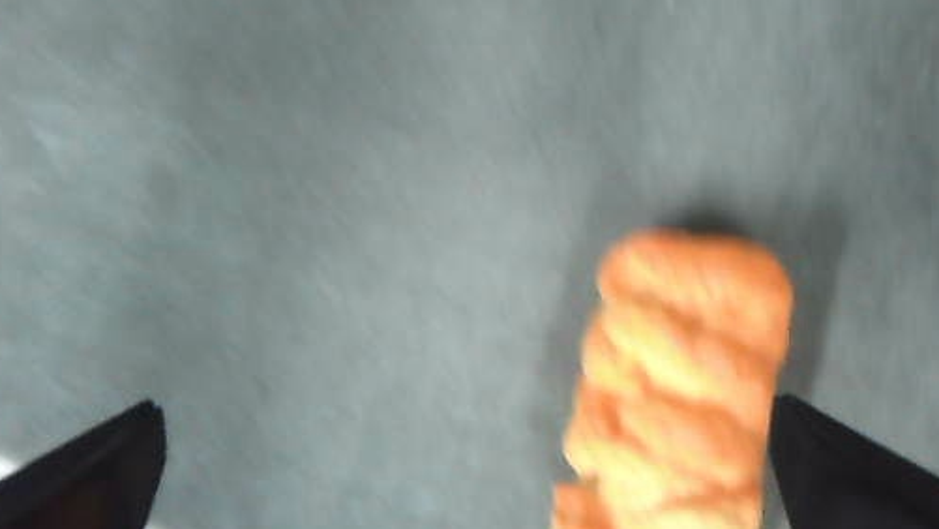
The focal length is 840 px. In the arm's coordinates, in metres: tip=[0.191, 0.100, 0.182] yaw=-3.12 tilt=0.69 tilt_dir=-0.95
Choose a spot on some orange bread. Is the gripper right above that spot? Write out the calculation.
Orange bread: pixel (675, 419)
Going straight down, the gripper lands at: (657, 406)
Error right in the picture ≈ 0.005 m
Error up in the picture ≈ -0.003 m
Picture right, in the arm's axes = (cos(yaw), sin(yaw)) = (cos(-3.12), sin(-3.12)) = (-1.000, -0.022)
Picture up, in the arm's axes = (-sin(yaw), cos(yaw)) = (0.022, -1.000)
Move = error right * picture right + error up * picture up = 0.005 * (-1.000, -0.022) + (-0.003) * (0.022, -1.000) = (-0.005, 0.003) m
Target = tip + move = (0.191, 0.100) + (-0.005, 0.003) = (0.186, 0.103) m
Distance to move = sqrt((-0.005)^2 + 0.003^2) = 0.006 m
Lined up (within 0.02 m)? 0.006 < 0.02, so yes
